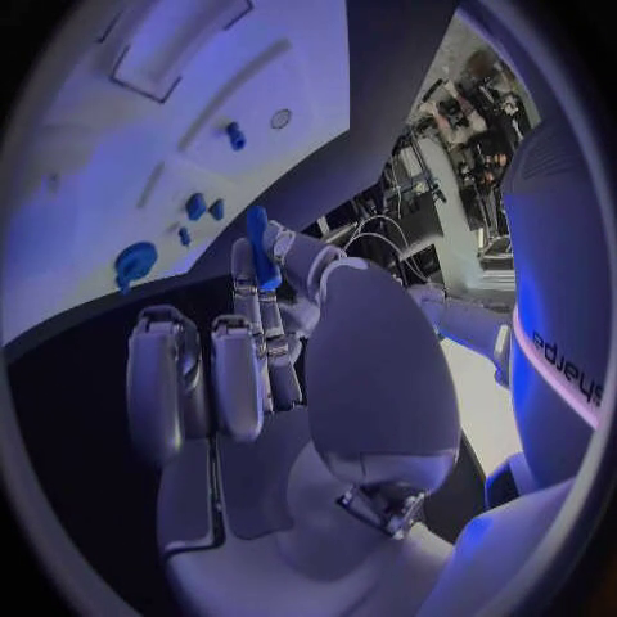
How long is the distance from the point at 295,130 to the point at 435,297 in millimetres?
439

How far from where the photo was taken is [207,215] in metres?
0.217

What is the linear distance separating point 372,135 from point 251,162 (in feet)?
0.761

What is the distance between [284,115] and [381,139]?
0.251m

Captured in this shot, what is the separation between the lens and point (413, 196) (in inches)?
45.71

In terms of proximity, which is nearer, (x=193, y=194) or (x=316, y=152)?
(x=193, y=194)

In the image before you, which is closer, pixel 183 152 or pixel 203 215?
pixel 183 152

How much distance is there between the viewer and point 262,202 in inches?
11.64

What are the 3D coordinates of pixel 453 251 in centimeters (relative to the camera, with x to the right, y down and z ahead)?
(242.3, -73.8, 212.3)

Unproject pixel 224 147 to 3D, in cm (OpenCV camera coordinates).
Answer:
(-7.5, -12.3, 12.8)

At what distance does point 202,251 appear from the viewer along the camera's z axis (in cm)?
31.1

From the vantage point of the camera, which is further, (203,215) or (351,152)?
(351,152)

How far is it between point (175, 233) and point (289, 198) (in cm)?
23.9

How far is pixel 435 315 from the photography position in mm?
373

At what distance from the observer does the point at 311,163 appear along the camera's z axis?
0.843ft

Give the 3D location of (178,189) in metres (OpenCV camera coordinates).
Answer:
(-0.131, -0.099, 0.136)

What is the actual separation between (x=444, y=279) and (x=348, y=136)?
10.080ft

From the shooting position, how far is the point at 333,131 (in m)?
0.196

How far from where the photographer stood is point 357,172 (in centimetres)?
39.1

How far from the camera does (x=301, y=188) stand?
0.327 meters

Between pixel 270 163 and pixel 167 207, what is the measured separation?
0.137 meters

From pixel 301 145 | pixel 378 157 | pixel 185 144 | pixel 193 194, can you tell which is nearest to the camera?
pixel 185 144

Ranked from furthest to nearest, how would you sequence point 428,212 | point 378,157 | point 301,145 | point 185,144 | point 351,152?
point 428,212 > point 378,157 > point 351,152 > point 301,145 > point 185,144
